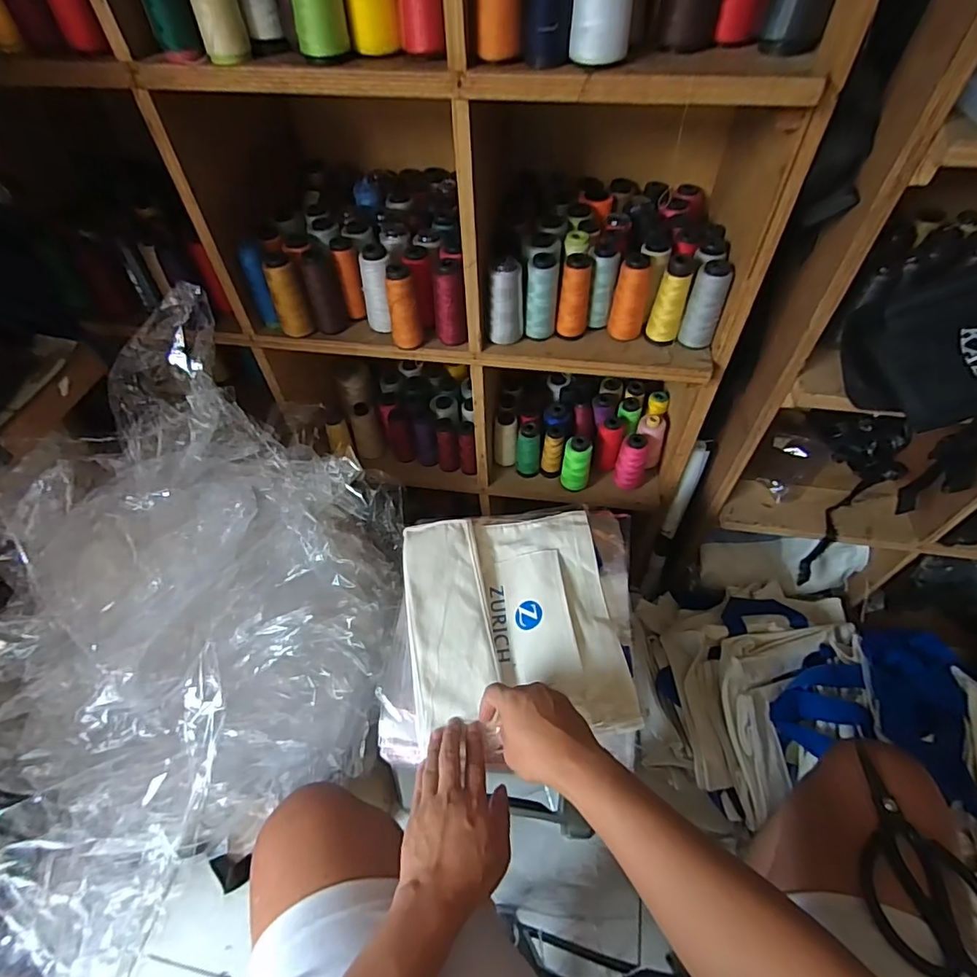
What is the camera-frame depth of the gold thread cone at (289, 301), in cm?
73.4
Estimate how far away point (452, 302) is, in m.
0.686
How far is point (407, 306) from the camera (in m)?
0.693
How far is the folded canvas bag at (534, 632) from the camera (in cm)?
64.4
